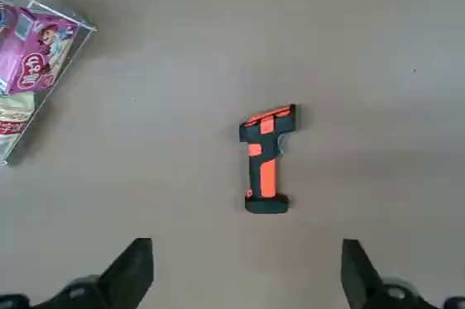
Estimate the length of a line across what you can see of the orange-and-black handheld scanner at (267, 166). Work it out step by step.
Physical size ≈ 18.0 cm
Endpoints: (267, 111), (267, 212)
Apparent size = 212 - 111 = 101 px
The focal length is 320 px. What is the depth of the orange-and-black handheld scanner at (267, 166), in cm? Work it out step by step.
Distance = focal length × physical size / apparent size = 320 × 18.0 / 101 = 57.0 cm
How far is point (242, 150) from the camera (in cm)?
59.4
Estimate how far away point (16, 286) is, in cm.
64.5
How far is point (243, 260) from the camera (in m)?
0.62
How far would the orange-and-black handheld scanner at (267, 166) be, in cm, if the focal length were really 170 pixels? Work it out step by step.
Distance = focal length × physical size / apparent size = 170 × 18.0 / 101 = 30.3 cm
